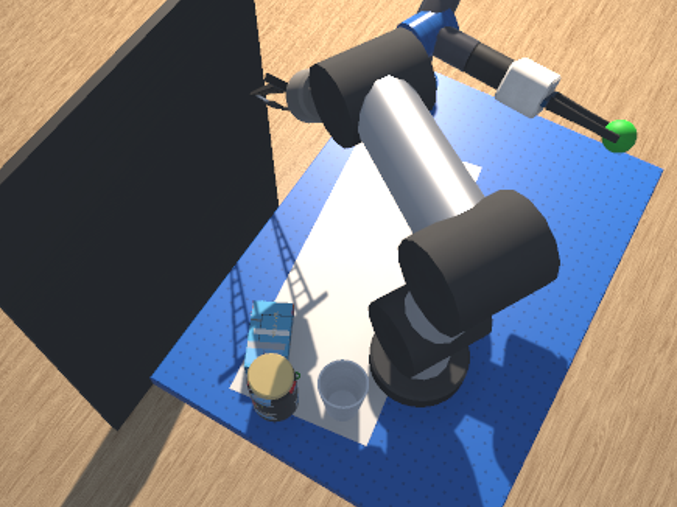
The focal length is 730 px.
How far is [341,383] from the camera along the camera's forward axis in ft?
3.279

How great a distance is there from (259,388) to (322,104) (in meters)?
0.361

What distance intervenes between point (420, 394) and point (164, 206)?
0.753 metres

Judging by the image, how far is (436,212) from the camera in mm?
721

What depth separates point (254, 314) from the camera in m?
1.048

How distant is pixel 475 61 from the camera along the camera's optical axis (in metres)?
0.975

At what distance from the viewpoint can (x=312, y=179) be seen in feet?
3.952

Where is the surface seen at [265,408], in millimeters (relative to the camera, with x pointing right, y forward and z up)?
(-96, 943, -203)

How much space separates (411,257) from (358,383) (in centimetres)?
32.0

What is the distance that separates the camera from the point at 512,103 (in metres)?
0.947

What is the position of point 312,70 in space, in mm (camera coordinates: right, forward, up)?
(-32, 878, 218)

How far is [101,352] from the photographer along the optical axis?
5.031 feet

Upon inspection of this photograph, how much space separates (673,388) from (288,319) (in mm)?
1254

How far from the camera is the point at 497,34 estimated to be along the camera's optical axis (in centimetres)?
247.5

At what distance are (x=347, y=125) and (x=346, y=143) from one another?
37 millimetres

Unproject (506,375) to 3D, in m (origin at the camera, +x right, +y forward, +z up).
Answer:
(0.240, 1.034, -0.175)

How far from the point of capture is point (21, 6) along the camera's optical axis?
99.77 inches

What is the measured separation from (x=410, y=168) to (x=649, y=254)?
1521mm
